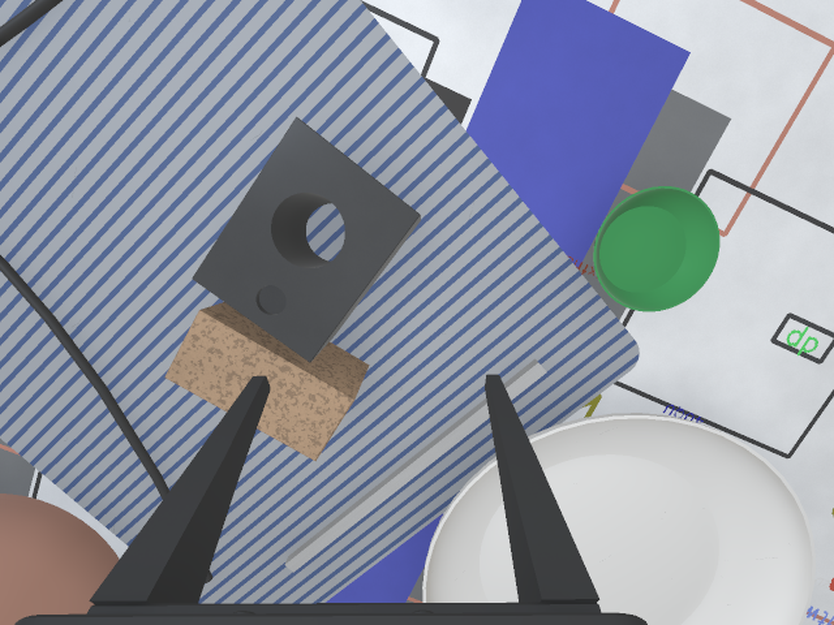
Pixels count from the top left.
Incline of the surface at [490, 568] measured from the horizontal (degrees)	0
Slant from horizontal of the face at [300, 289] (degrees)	0
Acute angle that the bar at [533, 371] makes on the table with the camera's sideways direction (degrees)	42
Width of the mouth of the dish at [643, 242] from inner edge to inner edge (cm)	6.8
